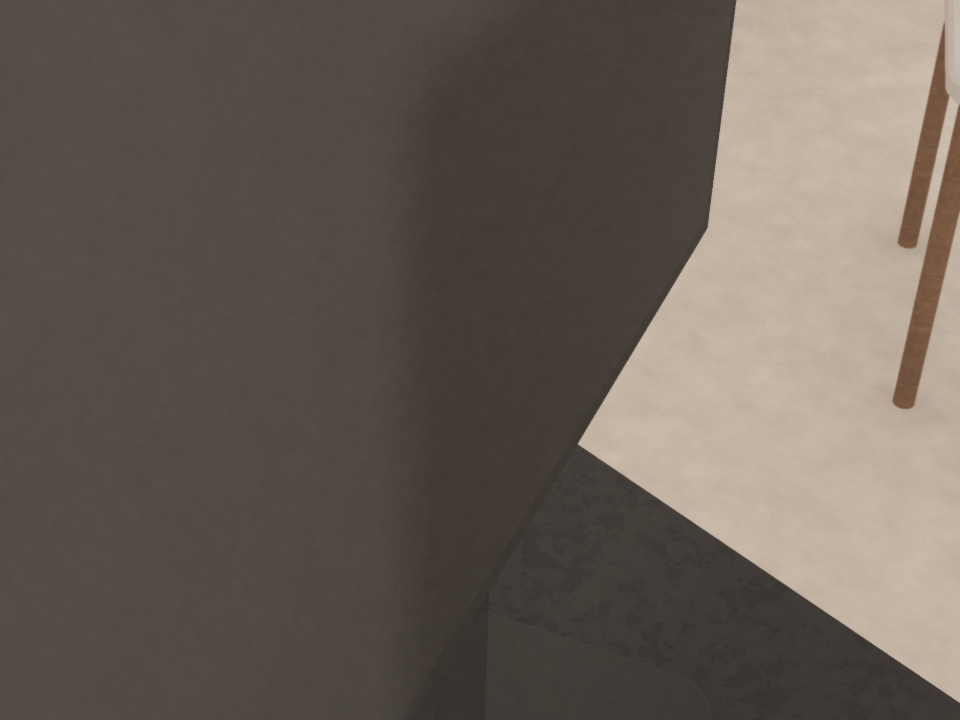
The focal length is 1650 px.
> Determine whether the surface at (636, 694) is positioned farther from the camera than the surface at (33, 107).
Yes.
> Am I right that the surface at (649, 690) is closer to the camera than the surface at (316, 286), or not?
No.
> What's the camera's distance to the surface at (685, 275)? In millimetres, please. A rough figure will do. Just the number.
2335
> please estimate depth for the surface at (656, 345)
In millimetres, please. A rough figure will do. Just the number.
2203
> what depth is the surface at (578, 666) at
In millimetres, please. A rough figure will do. Just the number.
797
